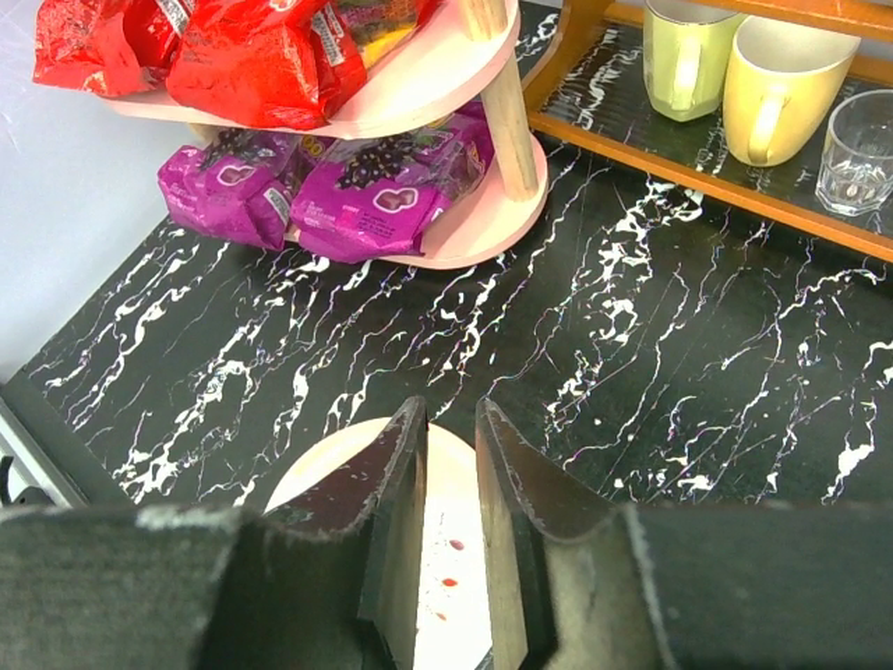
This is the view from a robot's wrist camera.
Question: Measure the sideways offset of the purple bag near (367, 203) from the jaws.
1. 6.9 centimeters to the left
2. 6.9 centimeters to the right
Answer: 1

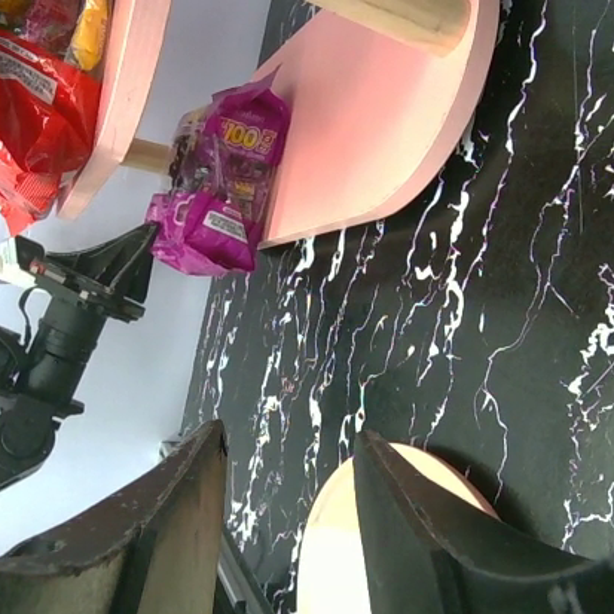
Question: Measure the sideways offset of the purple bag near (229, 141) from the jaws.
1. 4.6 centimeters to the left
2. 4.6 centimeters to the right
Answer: 1

